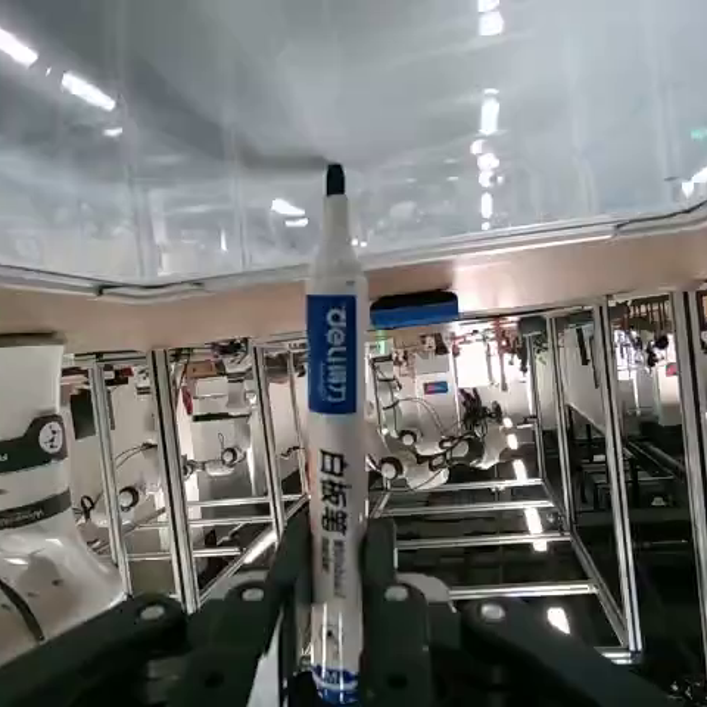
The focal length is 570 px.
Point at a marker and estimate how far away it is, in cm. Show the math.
Location: (335, 444)
Edge pixels: (305, 433), (363, 433)
Size in the image = 363 − 305 = 58 px
Actual size ≈ 1.3 cm
Depth = focal length × actual size ÷ size in the image = 570 × 1.3 ÷ 58 = 12.8 cm
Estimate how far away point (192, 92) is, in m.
0.10
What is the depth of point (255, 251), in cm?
24.5
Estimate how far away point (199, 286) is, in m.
0.31
